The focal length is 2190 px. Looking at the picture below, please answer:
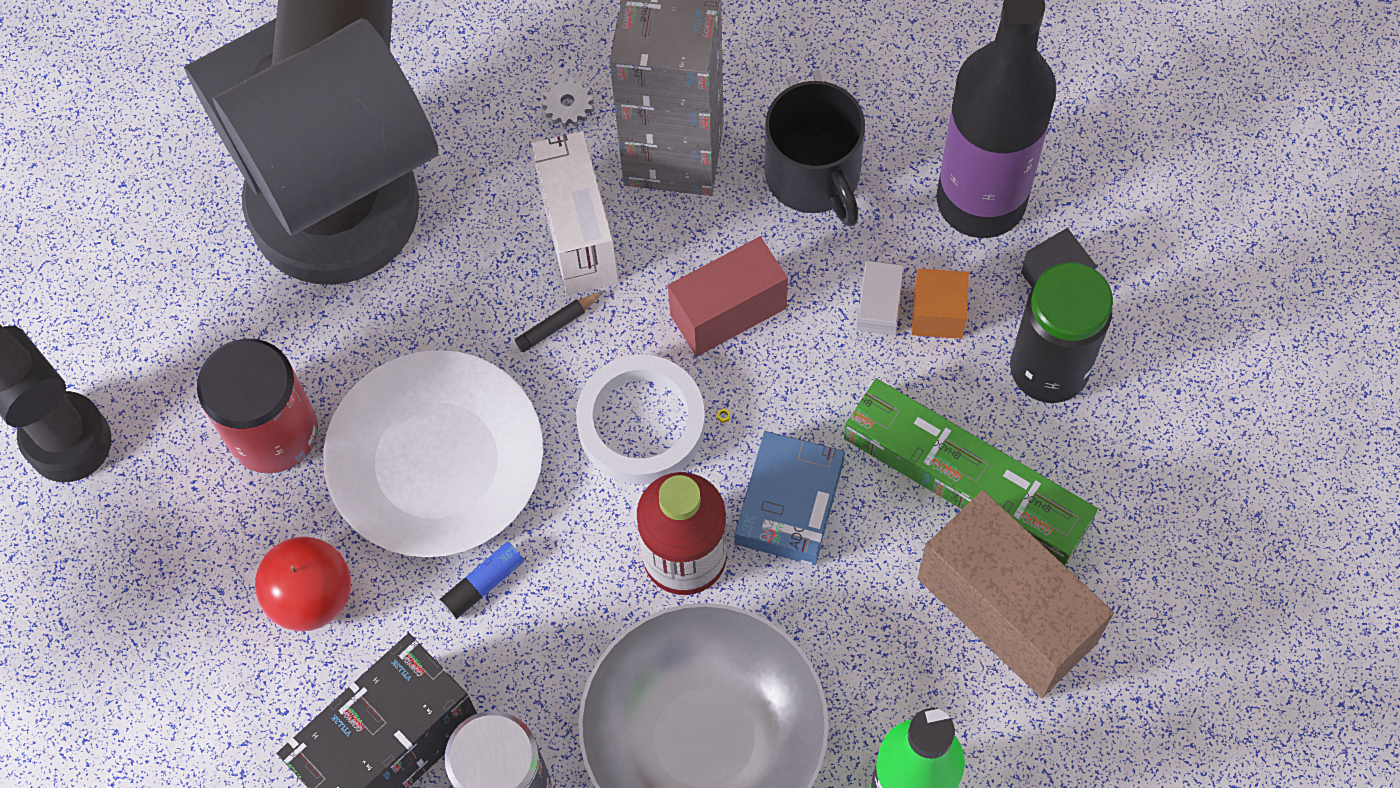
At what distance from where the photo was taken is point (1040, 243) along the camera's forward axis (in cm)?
177.4

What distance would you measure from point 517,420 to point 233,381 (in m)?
0.23

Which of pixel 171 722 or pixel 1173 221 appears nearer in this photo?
pixel 171 722

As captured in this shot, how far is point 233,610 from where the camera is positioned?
67.57 inches

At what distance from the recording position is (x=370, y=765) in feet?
5.18

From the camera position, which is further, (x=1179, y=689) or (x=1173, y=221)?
(x=1173, y=221)

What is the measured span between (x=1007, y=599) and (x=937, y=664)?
0.343ft

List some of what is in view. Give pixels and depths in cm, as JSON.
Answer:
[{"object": "box", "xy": [1013, 593], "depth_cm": 161.5}, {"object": "marker", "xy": [555, 322], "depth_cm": 178.7}]

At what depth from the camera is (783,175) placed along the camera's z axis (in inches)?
70.44

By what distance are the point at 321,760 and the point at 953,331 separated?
60.4 cm

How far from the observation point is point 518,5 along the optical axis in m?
1.91

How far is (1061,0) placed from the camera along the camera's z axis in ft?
6.25

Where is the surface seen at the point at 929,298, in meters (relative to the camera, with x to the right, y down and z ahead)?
(0.184, -0.076, 1.757)

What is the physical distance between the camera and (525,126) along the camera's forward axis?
1.87m

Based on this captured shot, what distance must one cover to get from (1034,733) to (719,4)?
1.983ft

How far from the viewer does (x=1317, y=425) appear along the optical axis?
1.75 meters

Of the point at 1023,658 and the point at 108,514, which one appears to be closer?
the point at 1023,658

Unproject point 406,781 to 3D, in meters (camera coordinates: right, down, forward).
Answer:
(-0.220, 0.290, 1.643)
